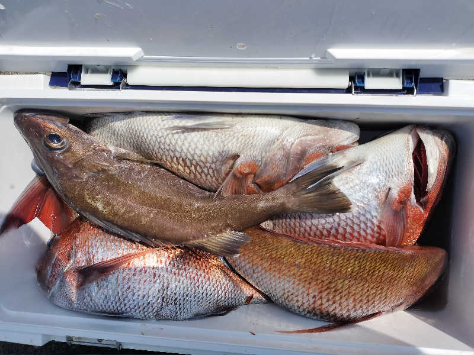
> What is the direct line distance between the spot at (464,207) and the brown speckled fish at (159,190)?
Looks like 44.9 cm.
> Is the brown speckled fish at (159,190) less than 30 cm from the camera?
no
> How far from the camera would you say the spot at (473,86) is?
Roughly 58.3 cm.
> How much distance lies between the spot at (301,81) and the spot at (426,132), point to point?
Looks like 20.2 cm.
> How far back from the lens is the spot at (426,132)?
The depth is 64.7 cm.
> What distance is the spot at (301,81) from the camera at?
It's roughly 60.4 cm from the lens.
